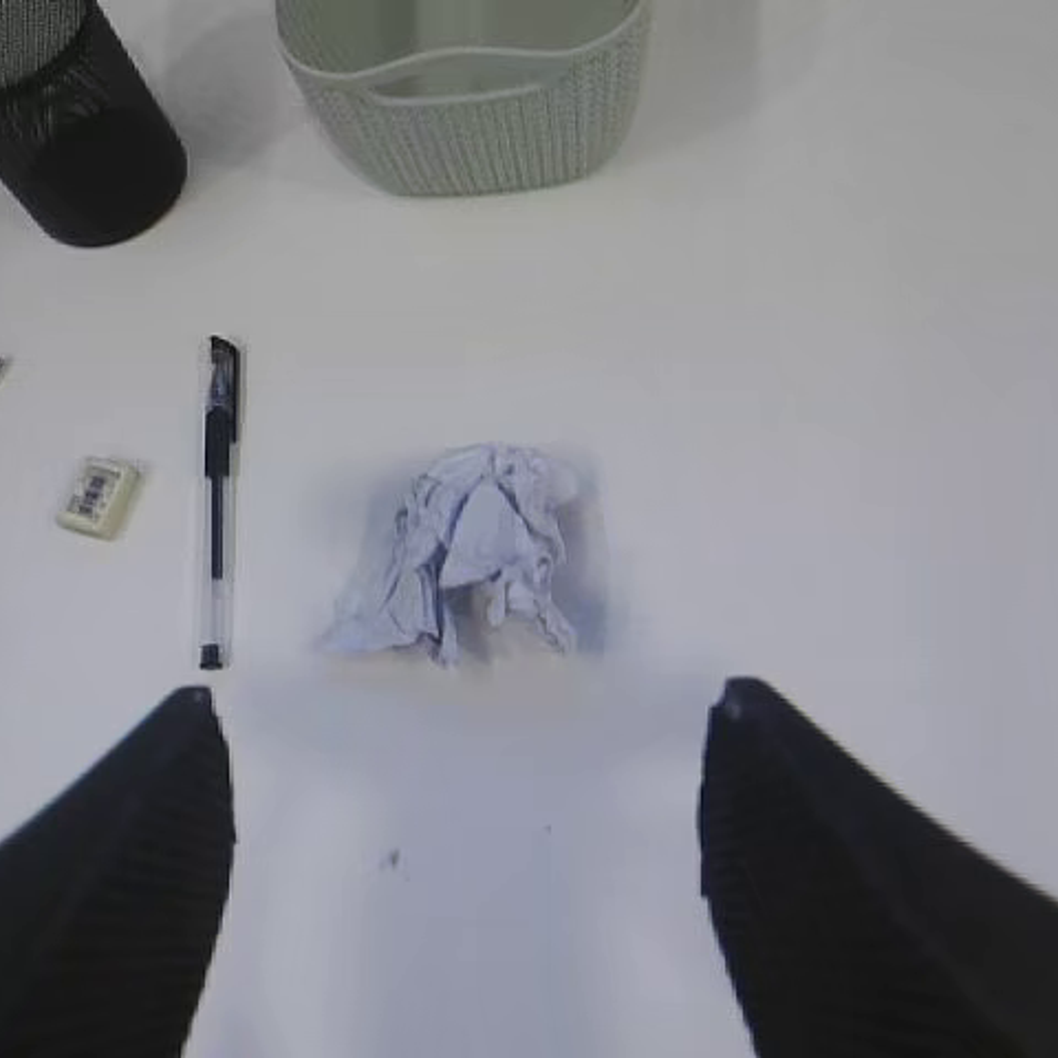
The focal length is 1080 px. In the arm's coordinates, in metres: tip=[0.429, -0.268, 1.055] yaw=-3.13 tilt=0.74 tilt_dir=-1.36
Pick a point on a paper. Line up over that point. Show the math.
Paper: at (474, 523)
Where the gripper would land: (581, 786)
Gap right in the image ≈ -0.033 m
Gap up in the image ≈ 0.089 m
Image right, in the arm's axes = (cos(yaw), sin(yaw)) = (cos(-3.13), sin(-3.13)) = (-1.000, -0.012)
Image up, in the arm's axes = (-sin(yaw), cos(yaw)) = (0.012, -1.000)
Move = gap right × image right + gap up × image up = -0.033 × (-1.000, -0.012) + 0.089 × (0.012, -1.000) = (0.034, -0.089) m
Goal = tip + move = (0.429, -0.268) + (0.034, -0.089) = (0.463, -0.357) m
Length of the move = √(0.034² + (-0.089)²) = 0.095 m
Lined up before the move (within 0.02 m)? 0.095 ≥ 0.02, so no
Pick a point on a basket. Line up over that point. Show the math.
Basket: at (450, 98)
Where the gripper would land: (581, 786)
Gap right in the image ≈ -0.037 m
Gap up in the image ≈ 0.254 m
Image right, in the arm's axes = (cos(yaw), sin(yaw)) = (cos(-3.13), sin(-3.13)) = (-1.000, -0.012)
Image up, in the arm's axes = (-sin(yaw), cos(yaw)) = (0.012, -1.000)
Move = gap right × image right + gap up × image up = -0.037 × (-1.000, -0.012) + 0.254 × (0.012, -1.000) = (0.040, -0.254) m
Goal = tip + move = (0.429, -0.268) + (0.040, -0.254) = (0.469, -0.522) m
Length of the move = √(0.040² + (-0.254)²) = 0.257 m
Lined up before the move (within 0.02 m)? 0.257 ≥ 0.02, so no
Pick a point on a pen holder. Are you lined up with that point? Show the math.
Pen holder: at (34, 78)
Where the gripper would land: (581, 786)
Gap right in the image ≈ -0.199 m
Gap up in the image ≈ 0.267 m
Image right, in the arm's axes = (cos(yaw), sin(yaw)) = (cos(-3.13), sin(-3.13)) = (-1.000, -0.012)
Image up, in the arm's axes = (-sin(yaw), cos(yaw)) = (0.012, -1.000)
Move = gap right × image right + gap up × image up = -0.199 × (-1.000, -0.012) + 0.267 × (0.012, -1.000) = (0.202, -0.265) m
Goal = tip + move = (0.429, -0.268) + (0.202, -0.265) = (0.631, -0.533) m
Length of the move = √(0.202² + (-0.265)²) = 0.333 m
Lined up (within 0.02 m)? 0.333 ≥ 0.02, so no
